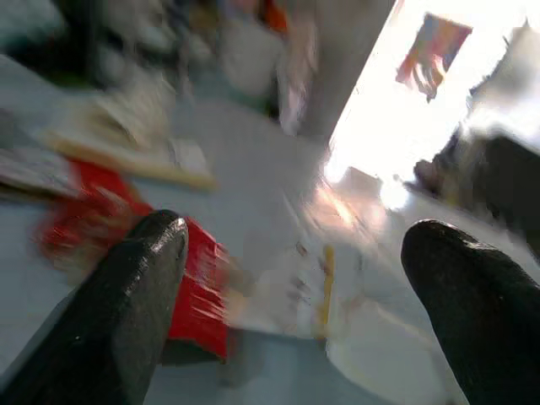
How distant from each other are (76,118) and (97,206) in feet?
0.585

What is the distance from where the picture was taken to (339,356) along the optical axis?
0.688 feet

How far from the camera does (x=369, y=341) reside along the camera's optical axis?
0.218m

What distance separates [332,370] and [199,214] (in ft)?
0.577

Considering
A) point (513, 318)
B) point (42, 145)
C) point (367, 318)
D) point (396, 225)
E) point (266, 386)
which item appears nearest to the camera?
point (513, 318)

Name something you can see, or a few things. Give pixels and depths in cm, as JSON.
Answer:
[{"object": "red wrapper", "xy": [198, 288], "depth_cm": 18.6}]

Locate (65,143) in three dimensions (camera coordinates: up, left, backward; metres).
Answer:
(0.050, 0.177, -0.293)

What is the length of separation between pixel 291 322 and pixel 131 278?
0.159m

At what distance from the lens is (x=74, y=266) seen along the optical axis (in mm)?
179

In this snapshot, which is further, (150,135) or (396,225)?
(396,225)

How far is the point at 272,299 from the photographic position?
0.216 m

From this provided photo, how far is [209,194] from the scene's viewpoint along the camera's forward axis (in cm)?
36.4

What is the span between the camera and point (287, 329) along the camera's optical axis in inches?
8.11

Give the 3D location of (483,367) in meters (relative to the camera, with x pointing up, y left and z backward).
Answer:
(-0.034, -0.044, -0.071)

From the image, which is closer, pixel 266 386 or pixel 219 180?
pixel 266 386

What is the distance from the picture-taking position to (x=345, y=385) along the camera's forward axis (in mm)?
208

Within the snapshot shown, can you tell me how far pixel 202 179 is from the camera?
361 millimetres

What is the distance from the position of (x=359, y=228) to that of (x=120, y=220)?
325 millimetres
